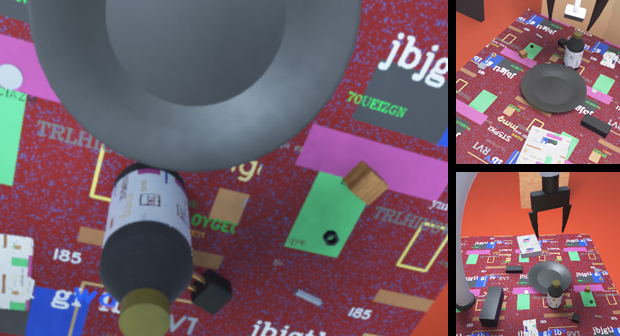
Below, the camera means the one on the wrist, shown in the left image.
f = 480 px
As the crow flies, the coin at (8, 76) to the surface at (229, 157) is 7 inches.
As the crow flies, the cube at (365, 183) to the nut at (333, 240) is 3 inches.
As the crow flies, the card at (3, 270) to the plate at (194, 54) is 10 inches.
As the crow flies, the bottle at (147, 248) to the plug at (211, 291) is 6 inches.
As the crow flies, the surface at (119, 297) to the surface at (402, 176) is 11 inches.
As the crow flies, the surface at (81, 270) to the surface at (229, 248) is 5 inches.
